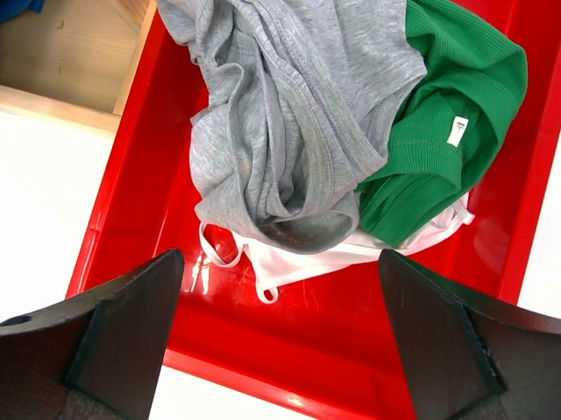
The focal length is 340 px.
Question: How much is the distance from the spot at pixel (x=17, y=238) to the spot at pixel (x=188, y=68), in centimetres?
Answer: 24.0 centimetres

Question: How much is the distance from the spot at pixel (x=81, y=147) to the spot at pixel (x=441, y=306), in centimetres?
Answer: 35.9 centimetres

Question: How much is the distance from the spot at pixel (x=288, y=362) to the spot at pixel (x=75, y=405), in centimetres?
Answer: 20.3 centimetres

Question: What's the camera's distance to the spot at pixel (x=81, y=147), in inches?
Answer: 13.3 inches

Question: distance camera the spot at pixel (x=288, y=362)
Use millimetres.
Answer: 258 millimetres

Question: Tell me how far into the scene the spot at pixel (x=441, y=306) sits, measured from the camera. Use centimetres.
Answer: 9.2 centimetres

